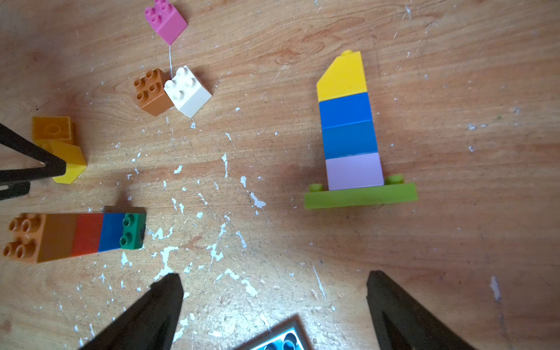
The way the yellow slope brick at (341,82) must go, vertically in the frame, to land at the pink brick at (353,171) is down.
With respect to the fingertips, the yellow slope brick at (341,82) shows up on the right side of the frame.
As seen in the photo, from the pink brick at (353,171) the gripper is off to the left.
